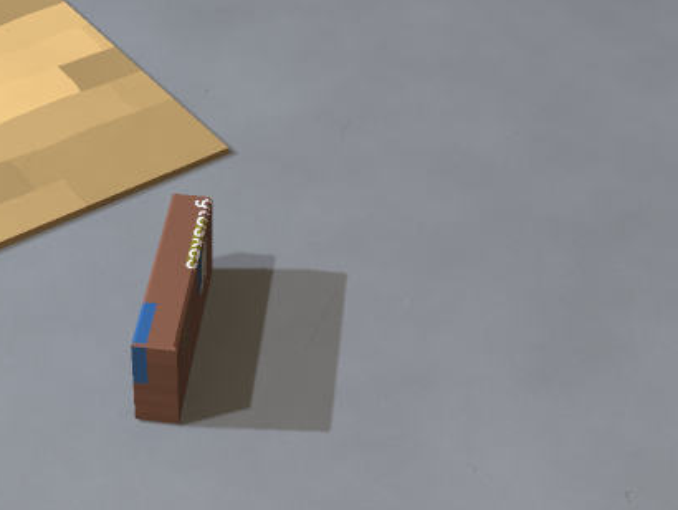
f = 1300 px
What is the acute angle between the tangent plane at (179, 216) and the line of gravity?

89°

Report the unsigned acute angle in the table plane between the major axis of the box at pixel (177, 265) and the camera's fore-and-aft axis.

1°

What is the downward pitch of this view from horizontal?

42°

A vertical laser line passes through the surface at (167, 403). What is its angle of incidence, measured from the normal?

90°

